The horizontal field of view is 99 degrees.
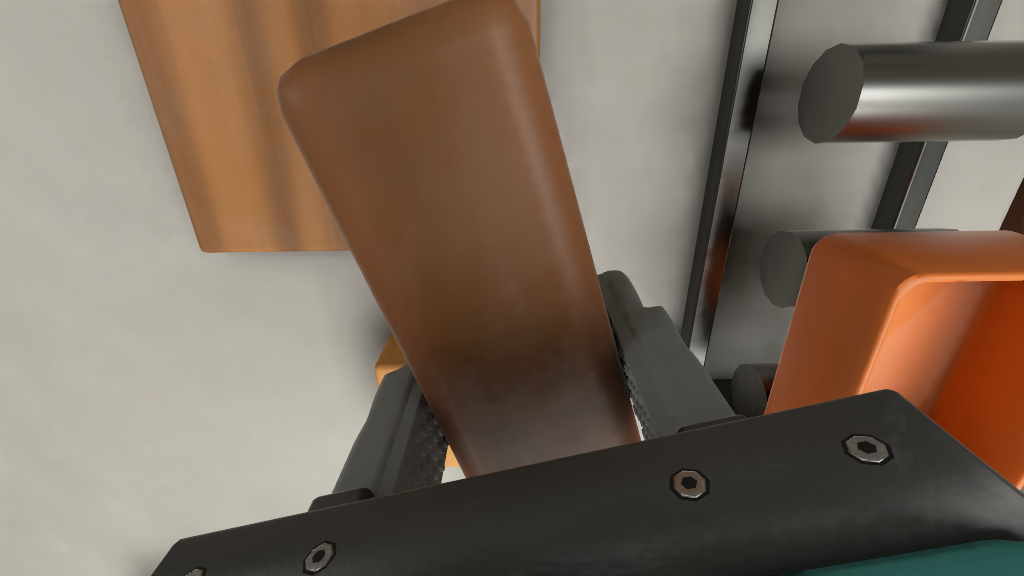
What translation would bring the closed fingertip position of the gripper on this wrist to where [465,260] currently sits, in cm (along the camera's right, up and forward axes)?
(-1.4, 1.7, -6.2)

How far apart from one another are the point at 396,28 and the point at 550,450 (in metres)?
0.10

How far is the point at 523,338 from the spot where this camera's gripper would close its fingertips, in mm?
55

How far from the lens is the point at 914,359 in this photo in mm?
242

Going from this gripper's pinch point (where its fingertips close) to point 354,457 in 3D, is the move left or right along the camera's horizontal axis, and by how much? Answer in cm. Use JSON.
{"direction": "left", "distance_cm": 3.9}

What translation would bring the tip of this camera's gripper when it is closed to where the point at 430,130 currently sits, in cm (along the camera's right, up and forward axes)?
(-1.9, 3.9, -7.3)

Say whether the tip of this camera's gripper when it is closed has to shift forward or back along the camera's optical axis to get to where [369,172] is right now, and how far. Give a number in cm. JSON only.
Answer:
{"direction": "back", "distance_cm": 7.0}

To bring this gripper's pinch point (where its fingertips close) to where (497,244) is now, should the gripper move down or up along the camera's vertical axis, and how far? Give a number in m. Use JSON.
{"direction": "up", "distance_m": 0.020}

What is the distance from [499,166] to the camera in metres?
0.08

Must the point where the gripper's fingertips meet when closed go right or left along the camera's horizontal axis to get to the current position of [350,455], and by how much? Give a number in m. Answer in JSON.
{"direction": "left", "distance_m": 0.041}

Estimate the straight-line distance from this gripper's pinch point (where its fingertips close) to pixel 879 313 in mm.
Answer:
145

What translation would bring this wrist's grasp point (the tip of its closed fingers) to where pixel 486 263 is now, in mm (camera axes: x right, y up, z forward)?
(-10, 16, -62)

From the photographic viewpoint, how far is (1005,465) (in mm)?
217

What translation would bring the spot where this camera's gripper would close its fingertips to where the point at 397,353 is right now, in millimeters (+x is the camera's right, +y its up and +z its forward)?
(-81, -33, 141)

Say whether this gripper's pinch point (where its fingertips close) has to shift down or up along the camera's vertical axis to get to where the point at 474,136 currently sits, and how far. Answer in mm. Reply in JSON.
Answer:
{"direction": "up", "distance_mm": 39}

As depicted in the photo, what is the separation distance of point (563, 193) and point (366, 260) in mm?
43

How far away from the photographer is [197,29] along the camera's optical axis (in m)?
0.23

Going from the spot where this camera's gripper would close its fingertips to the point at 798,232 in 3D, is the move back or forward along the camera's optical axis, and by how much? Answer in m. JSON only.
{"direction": "forward", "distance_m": 0.085}

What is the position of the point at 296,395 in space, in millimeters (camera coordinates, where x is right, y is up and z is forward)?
(-178, -89, 363)
